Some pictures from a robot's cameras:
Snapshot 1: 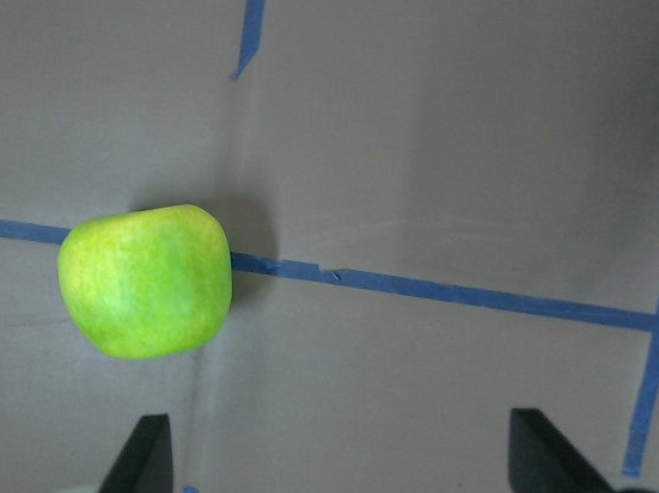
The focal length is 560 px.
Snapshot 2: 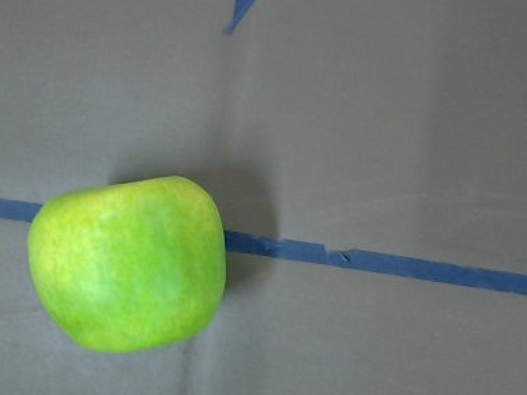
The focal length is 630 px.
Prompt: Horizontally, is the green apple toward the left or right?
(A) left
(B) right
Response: (A) left

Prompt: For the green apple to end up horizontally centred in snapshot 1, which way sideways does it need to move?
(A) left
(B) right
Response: (B) right

